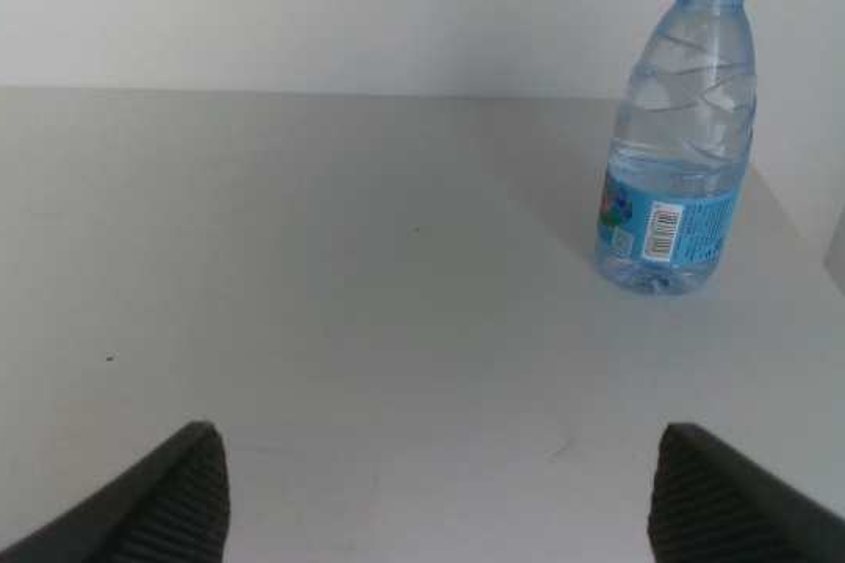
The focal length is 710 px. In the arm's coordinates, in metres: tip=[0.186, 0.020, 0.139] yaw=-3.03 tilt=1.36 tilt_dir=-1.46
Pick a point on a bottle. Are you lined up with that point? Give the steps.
Bottle: at (679, 149)
Going straight down, the gripper lands: below the picture
Gap right in the picture ≈ 0.119 m
Gap up in the picture ≈ 0.230 m
Picture right, in the arm's axes = (cos(yaw), sin(yaw)) = (cos(-3.03), sin(-3.03)) = (-0.994, -0.111)
Picture up, in the arm's axes = (-sin(yaw), cos(yaw)) = (0.111, -0.994)
Move = gap right × picture right + gap up × picture up = 0.119 × (-0.994, -0.111) + 0.230 × (0.111, -0.994) = (-0.093, -0.242) m
Target = tip + move = (0.186, 0.020) + (-0.093, -0.242) = (0.093, -0.222) m
Length of the move = √((-0.093)² + (-0.242)²) = 0.259 m
Lined up (within 0.02 m)? 0.259 ≥ 0.02, so no
